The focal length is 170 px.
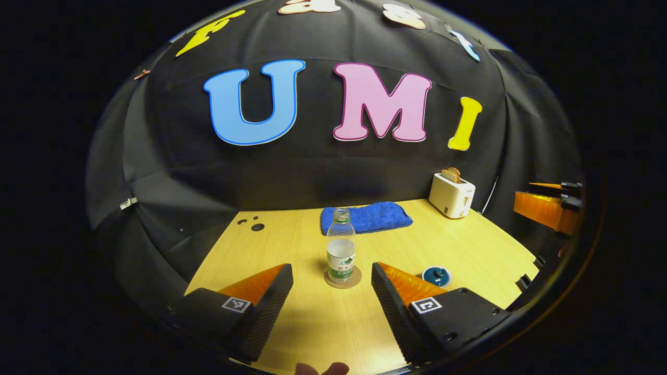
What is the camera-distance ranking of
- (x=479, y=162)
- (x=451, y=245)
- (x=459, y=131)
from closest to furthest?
1. (x=451, y=245)
2. (x=459, y=131)
3. (x=479, y=162)

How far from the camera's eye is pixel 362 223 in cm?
58.9

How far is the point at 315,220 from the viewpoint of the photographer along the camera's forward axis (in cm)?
63.7

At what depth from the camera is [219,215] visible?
23.48 inches

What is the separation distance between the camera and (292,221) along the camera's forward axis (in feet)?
2.042

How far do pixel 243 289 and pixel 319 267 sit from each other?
357 millimetres

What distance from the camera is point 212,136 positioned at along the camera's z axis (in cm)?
41.1

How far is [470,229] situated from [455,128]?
0.487 m

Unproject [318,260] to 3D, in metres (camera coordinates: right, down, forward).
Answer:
(-0.051, 0.222, 0.438)

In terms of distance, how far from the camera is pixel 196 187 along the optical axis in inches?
19.39

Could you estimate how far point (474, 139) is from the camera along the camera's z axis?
57.2 cm

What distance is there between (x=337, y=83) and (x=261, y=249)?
623 mm

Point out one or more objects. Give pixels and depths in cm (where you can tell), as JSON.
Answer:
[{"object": "round brown coaster", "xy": [354, 280], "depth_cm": 36.2}, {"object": "wooden table", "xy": [469, 244], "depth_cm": 43.4}, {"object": "folded blue towel", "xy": [367, 217], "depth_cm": 62.2}, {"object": "uncapped clear water bottle", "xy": [341, 244]}, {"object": "knob", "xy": [437, 273], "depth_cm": 27.7}, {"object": "white toaster", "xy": [452, 194], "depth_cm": 57.2}]

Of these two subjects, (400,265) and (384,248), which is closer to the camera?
(400,265)

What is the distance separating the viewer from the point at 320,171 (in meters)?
0.578

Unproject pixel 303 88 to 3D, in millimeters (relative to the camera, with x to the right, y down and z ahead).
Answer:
(-98, -337, 396)

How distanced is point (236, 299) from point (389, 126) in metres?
0.590

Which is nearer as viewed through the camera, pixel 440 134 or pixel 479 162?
pixel 440 134
